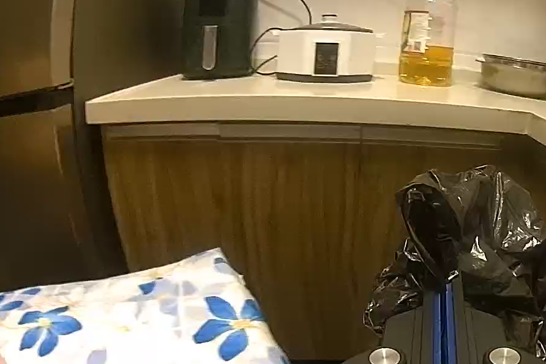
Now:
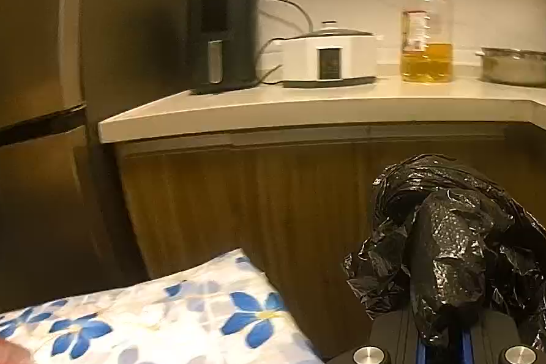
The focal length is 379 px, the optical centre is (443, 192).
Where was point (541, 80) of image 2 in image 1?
[541, 91]
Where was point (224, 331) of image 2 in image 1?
[196, 339]
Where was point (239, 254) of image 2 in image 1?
[217, 254]
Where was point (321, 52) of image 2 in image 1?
[318, 46]
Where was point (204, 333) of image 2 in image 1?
[175, 339]
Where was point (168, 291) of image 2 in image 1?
[141, 288]
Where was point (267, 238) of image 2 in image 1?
[249, 237]
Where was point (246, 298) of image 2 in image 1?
[221, 304]
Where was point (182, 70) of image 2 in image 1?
[176, 54]
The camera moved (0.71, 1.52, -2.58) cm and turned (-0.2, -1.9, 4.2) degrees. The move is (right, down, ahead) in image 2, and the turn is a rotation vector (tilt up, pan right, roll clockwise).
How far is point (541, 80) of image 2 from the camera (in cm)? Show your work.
Match in image 1: (541, 91)
Lens distortion: too large to triangulate
Estimated depth ≈ 113.1 cm
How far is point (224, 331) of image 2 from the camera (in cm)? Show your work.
Match in image 1: (196, 339)
Lens distortion: too large to triangulate
Estimated depth ≈ 33.1 cm
